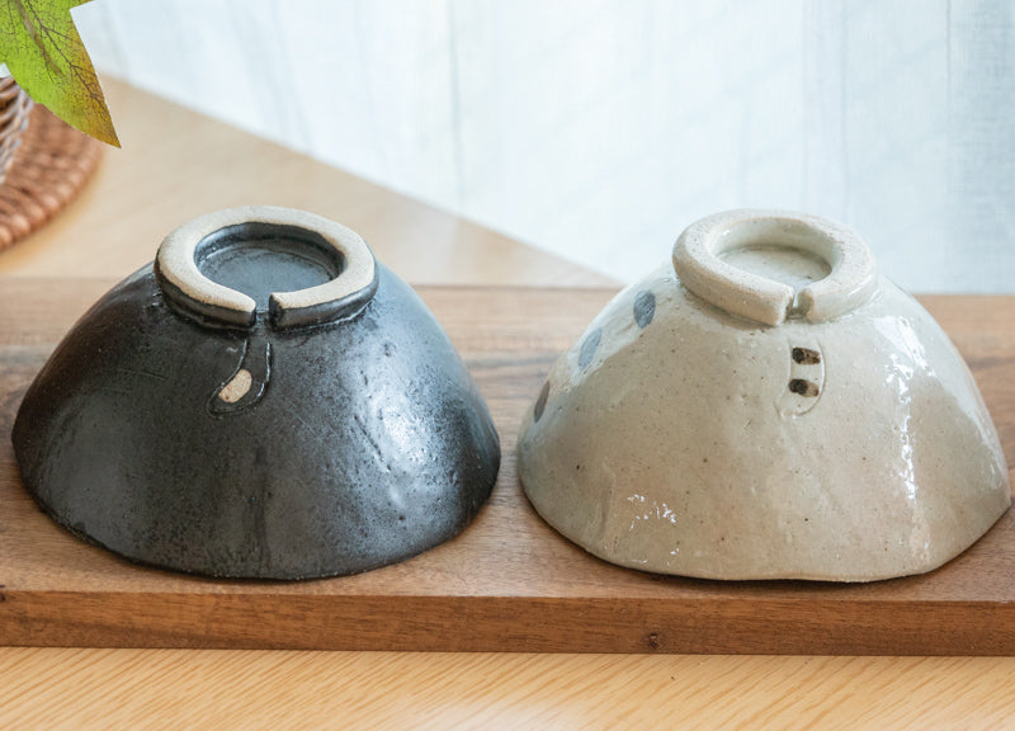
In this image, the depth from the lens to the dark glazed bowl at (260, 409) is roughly 0.47 m.
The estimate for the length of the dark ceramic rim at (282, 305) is 0.06 m.
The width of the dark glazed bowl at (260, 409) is 0.12 m.
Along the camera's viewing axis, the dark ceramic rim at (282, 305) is 0.47 m out.
